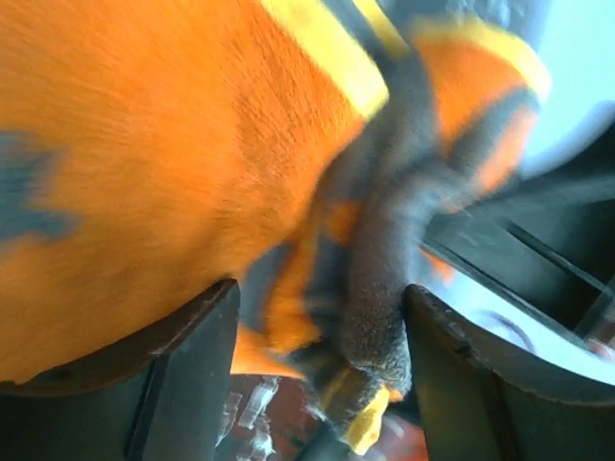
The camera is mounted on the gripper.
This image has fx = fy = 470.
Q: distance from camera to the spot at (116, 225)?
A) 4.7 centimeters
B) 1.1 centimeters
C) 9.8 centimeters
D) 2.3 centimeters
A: C
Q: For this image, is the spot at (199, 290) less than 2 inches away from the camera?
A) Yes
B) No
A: B
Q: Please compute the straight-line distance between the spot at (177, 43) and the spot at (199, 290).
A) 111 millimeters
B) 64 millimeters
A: B
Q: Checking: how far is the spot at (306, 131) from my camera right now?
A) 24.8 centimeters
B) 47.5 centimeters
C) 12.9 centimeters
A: C
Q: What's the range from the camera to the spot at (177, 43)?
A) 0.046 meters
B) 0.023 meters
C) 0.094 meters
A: C
